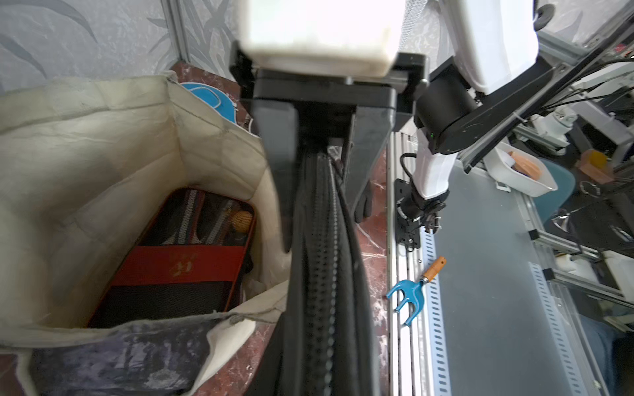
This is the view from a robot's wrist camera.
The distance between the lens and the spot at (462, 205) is 70.7cm.
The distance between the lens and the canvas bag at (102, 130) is 24.0cm.
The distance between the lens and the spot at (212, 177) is 39.3cm.
